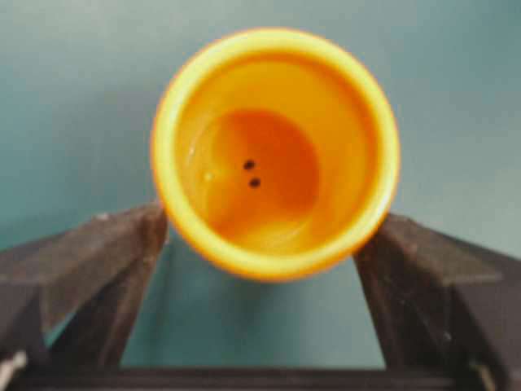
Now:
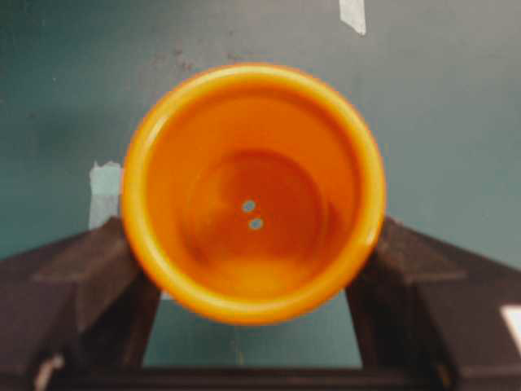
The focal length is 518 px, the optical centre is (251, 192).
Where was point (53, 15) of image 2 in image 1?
out of view
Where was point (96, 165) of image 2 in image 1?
out of view
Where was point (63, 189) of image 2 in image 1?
out of view
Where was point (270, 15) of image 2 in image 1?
out of view
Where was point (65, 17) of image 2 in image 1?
out of view
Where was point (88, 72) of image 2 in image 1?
out of view
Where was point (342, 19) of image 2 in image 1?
out of view
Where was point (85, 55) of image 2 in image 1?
out of view
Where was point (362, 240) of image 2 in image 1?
moved
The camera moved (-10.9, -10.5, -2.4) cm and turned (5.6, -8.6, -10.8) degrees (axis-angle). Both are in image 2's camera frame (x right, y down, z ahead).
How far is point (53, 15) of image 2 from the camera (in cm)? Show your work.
In image 1: out of view, so can't triangulate
Estimated depth ≈ 24.7 cm
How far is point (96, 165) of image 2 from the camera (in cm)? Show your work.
In image 1: out of view, so can't triangulate
Estimated depth ≈ 23.2 cm
